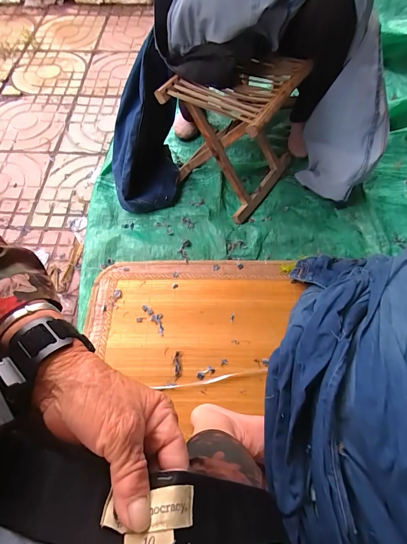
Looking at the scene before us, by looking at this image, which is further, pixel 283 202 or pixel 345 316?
pixel 283 202

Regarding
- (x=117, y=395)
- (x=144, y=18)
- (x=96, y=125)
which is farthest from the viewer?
(x=144, y=18)

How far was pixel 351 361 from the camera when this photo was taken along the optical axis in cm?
53.8

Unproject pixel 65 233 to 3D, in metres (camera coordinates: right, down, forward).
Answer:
(-0.401, -0.113, 0.852)

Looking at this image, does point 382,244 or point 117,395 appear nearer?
point 117,395

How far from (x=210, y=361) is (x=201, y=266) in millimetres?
245

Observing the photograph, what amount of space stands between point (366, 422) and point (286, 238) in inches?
18.66

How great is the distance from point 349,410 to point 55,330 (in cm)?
50.5

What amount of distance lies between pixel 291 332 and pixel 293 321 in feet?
0.10

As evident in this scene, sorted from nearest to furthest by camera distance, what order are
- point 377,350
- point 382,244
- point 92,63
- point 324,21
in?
point 377,350 < point 324,21 < point 382,244 < point 92,63

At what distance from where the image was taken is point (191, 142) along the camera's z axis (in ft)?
3.35

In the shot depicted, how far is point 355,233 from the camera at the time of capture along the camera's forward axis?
83.4 cm

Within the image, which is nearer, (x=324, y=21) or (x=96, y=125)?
(x=324, y=21)

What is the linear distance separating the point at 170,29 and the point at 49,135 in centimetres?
62.6

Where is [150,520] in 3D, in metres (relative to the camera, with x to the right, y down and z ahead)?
(-0.032, 0.150, 0.177)

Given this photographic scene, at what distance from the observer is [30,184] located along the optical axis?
96.1 cm

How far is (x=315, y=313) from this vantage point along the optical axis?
22.83 inches

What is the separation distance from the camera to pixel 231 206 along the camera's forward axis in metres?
0.88

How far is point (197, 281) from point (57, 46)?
1.47 meters

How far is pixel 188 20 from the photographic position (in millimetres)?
599

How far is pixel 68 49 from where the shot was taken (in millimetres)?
1390

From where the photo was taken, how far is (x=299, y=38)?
66.5cm

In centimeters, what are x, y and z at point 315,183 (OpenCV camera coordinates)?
(33.7, -26.5, 88.6)
